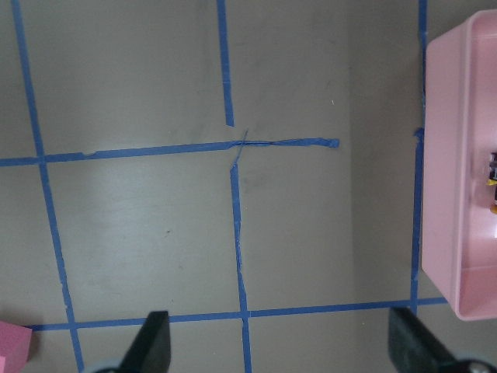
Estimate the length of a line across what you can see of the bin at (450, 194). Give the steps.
True span: about 30.5 cm
Edge pixels: (459, 26), (459, 318)
Span in the image = 318 - 26 = 292 px
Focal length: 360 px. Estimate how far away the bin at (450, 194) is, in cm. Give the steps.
Distance = focal length * true span / span in the image = 360 * 30.5 / 292 = 37.6 cm
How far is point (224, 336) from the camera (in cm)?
51.1
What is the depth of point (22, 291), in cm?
49.8
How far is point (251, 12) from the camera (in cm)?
42.2
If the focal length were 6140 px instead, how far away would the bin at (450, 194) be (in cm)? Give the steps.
Distance = focal length * true span / span in the image = 6140 * 30.5 / 292 = 641.3 cm
